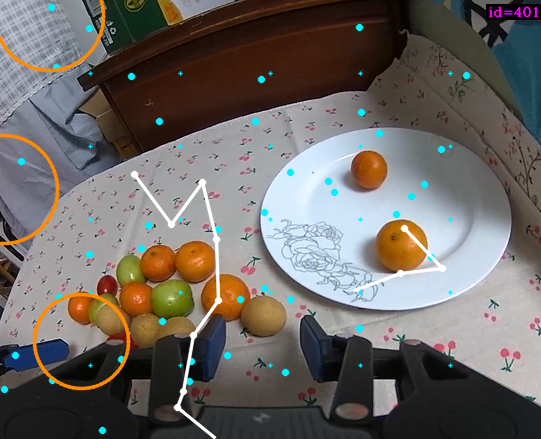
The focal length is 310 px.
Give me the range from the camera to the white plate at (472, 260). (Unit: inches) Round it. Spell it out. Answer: seven inches
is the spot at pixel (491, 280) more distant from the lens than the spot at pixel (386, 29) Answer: no
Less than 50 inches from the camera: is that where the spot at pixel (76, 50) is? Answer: yes
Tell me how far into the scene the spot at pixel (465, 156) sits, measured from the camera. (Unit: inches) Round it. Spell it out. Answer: nine inches
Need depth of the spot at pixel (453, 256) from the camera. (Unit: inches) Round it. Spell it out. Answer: seven inches
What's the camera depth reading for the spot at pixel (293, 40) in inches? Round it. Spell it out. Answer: fourteen inches
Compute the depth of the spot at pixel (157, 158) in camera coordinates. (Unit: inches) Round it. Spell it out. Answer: sixteen inches
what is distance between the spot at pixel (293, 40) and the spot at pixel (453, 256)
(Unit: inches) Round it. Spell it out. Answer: thirteen inches
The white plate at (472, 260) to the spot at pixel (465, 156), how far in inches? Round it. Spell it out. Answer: five inches
